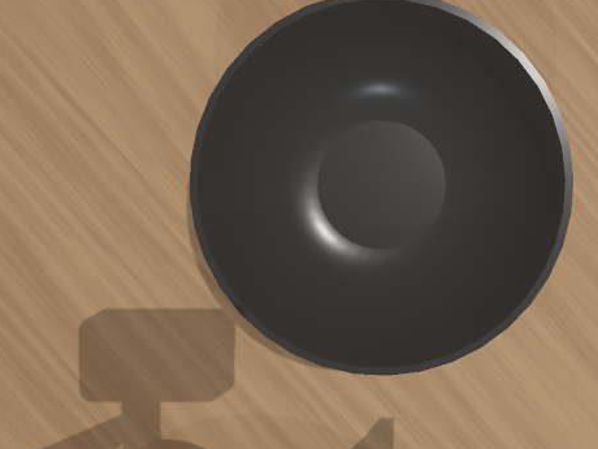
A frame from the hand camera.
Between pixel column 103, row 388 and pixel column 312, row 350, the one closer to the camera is pixel column 312, row 350.
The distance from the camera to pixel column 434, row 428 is 12.1in.
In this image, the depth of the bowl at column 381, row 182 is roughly 11.7in.
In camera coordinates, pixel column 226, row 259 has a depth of 10.7in.
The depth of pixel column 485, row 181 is 11.3in.
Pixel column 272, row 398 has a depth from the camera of 12.4in.
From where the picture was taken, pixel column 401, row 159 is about 11.7in away.
